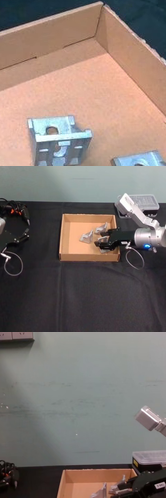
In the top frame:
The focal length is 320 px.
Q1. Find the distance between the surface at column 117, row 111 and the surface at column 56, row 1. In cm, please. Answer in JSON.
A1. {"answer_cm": 15}

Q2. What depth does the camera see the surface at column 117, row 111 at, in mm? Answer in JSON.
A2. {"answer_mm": 272}

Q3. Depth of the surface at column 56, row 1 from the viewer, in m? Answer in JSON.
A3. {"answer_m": 0.35}

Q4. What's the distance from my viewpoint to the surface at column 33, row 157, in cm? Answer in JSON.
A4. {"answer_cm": 22}

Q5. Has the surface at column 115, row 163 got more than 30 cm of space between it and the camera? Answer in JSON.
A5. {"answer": false}

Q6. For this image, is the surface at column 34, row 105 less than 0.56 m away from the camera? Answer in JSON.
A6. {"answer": true}

